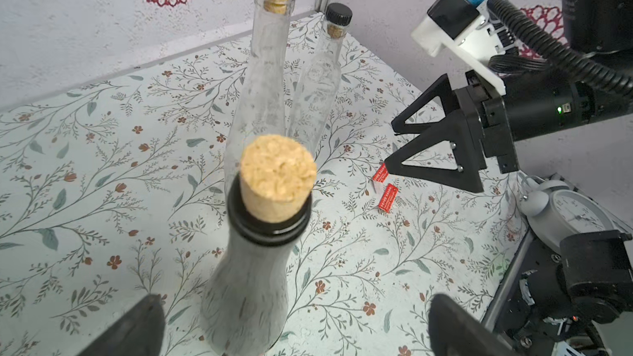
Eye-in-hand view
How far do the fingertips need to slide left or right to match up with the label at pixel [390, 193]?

Something like 16 cm to the right.

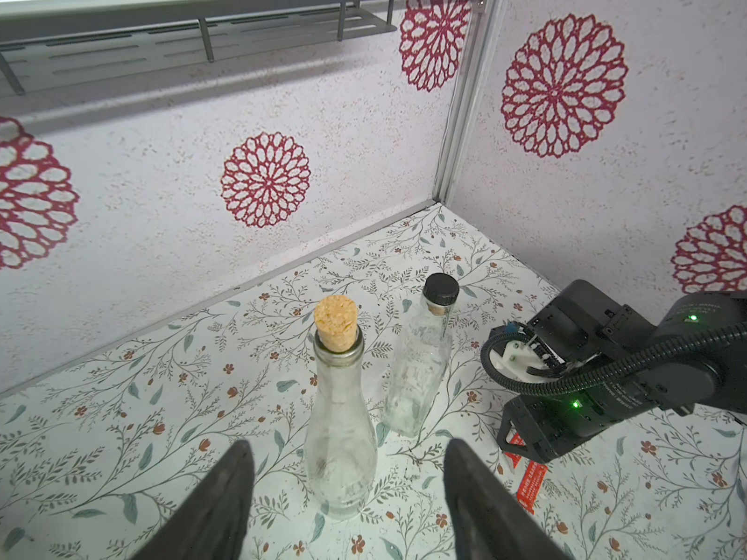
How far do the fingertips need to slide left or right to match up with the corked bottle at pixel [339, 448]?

Something like 1 cm to the left.

